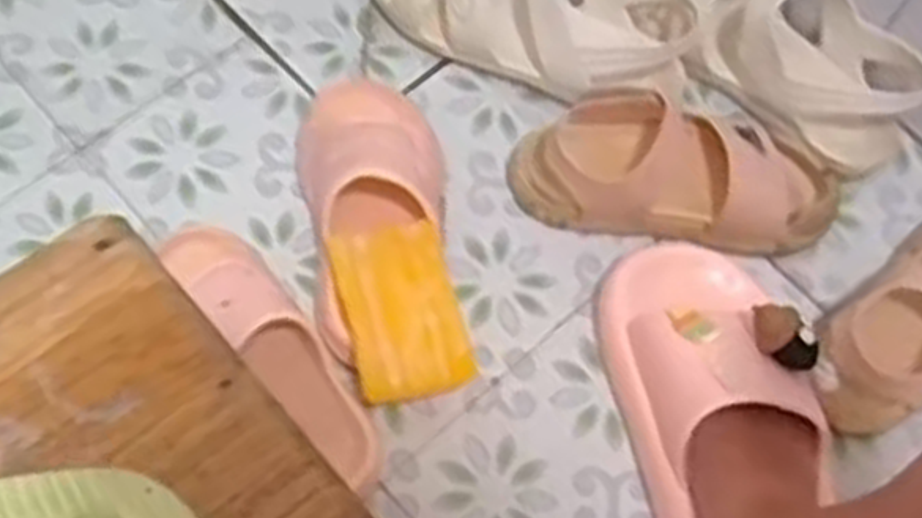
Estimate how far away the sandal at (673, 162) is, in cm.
83.5
